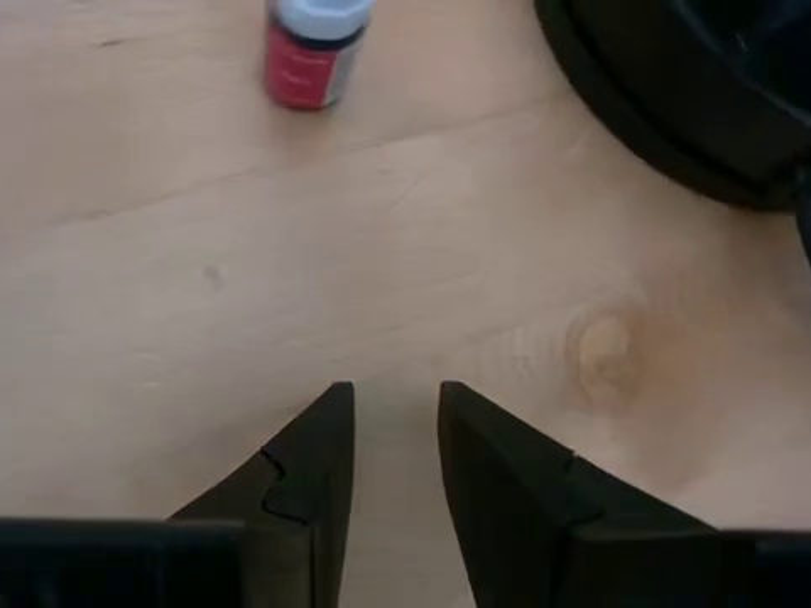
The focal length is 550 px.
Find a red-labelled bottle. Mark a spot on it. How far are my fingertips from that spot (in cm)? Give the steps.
Where the fingertips would meet: at (378, 405), depth: about 11.0 cm
Red-labelled bottle: at (316, 27), depth: about 9.8 cm
Forward = object depth - fingertip depth = 9.8 - 11.0 = -1.2 cm
Right of the fingertips: about -1.2 cm
Down from the fingertips: about -7.0 cm
Distance = sqrt(forward^2 + right^2 + down^2) = sqrt((-1.2)^2 + (-1.2)^2 + (-7.0)^2) = 7.2 cm
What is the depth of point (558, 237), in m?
0.123
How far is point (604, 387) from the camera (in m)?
0.119
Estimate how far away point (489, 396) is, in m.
0.113
